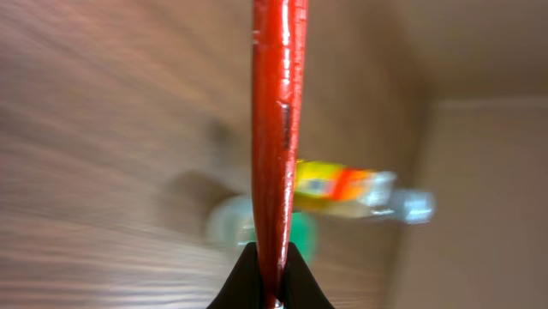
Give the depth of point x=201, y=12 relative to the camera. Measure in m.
The range from the camera to point x=201, y=12 is 0.261 meters.
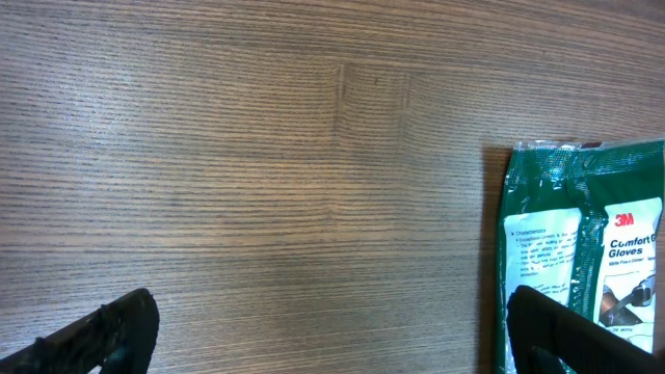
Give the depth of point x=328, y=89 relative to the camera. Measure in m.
The range from the camera to point x=328, y=89 is 0.170 meters.
